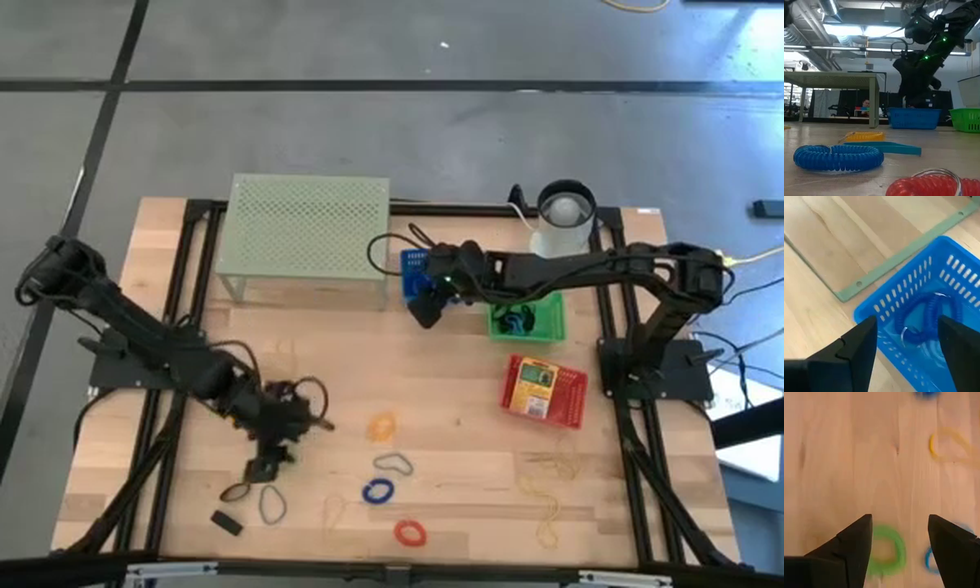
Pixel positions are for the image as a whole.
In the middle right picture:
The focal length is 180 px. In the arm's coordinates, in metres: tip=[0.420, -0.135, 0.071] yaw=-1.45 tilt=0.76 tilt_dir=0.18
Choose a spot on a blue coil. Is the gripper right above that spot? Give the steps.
Blue coil: at (929, 318)
Going straight down, the gripper lands at: (907, 341)
Error right in the picture ≈ 0.024 m
Error up in the picture ≈ 0.023 m
Picture right, in the arm's axes = (cos(yaw), sin(yaw)) = (cos(-1.45), sin(-1.45)) = (0.121, -0.993)
Picture up, in the arm's axes = (-sin(yaw), cos(yaw)) = (0.993, 0.121)
Move = error right · picture right + error up · picture up = 0.024 · (0.121, -0.993) + 0.023 · (0.993, 0.121) = (0.026, -0.021) m
Target = tip + move = (0.420, -0.135) + (0.026, -0.021) = (0.446, -0.156) m
Distance to move = √(0.026² + (-0.021)²) = 0.033 m
Lined up (within 0.02 m)? 0.033 ≥ 0.02, so no
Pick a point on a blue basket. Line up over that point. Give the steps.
Blue basket: at (975, 299)
Going straight down, the gripper lands at: (907, 341)
Error right in the picture ≈ 0.071 m
Error up in the picture ≈ 0.040 m
Picture right, in the arm's axes = (cos(yaw), sin(yaw)) = (cos(-1.45), sin(-1.45)) = (0.121, -0.993)
Picture up, in the arm's axes = (-sin(yaw), cos(yaw)) = (0.993, 0.121)
Move = error right · picture right + error up · picture up = 0.071 · (0.121, -0.993) + 0.040 · (0.993, 0.121) = (0.048, -0.066) m
Target = tip + move = (0.420, -0.135) + (0.048, -0.066) = (0.468, -0.201) m
Distance to move = √(0.048² + (-0.066)²) = 0.082 m
Lined up already (within 0.02 m)? 0.082 ≥ 0.02, so no
